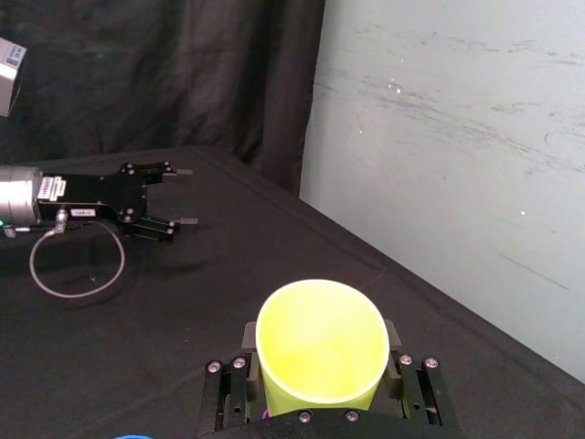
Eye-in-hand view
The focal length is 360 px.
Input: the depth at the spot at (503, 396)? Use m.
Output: 0.335 meters
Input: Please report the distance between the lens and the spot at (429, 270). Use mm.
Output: 793 millimeters
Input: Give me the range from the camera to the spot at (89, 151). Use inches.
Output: 29.0 inches
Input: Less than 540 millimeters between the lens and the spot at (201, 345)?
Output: yes
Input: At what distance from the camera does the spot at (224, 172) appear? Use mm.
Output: 734 millimeters
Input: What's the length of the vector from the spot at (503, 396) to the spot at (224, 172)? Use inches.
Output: 23.2 inches
